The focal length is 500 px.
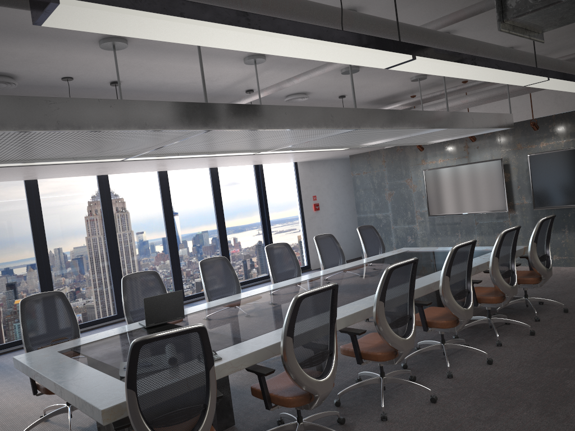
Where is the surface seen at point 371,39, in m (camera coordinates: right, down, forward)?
(0.44, -0.93, 2.63)

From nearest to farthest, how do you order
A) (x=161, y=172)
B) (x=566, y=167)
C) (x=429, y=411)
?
(x=429, y=411), (x=566, y=167), (x=161, y=172)

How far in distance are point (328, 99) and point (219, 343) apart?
19.3 ft

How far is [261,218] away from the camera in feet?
35.8

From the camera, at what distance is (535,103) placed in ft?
27.5

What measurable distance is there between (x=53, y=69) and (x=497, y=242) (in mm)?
4819

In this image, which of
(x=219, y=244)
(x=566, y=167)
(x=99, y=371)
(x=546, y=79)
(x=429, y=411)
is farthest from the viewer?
(x=219, y=244)

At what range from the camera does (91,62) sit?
4991mm

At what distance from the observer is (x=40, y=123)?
2763 millimetres

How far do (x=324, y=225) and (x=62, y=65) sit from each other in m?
7.97

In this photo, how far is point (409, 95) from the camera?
30.3 feet

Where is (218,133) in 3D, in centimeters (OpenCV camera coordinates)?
(-54, -64, 385)

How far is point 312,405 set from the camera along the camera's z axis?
129 inches

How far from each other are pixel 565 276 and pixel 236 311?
555 centimetres

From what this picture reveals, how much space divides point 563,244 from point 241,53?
248 inches

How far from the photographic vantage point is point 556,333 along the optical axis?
5.14 meters

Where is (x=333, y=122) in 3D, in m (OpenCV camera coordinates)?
(0.40, -0.81, 4.36)

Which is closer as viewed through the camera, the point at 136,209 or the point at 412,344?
the point at 412,344

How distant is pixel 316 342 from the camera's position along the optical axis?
11.1ft

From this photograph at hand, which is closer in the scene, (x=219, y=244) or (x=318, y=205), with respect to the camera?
(x=219, y=244)

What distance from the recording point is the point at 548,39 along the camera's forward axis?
6469 millimetres

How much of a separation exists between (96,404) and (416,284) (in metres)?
3.13
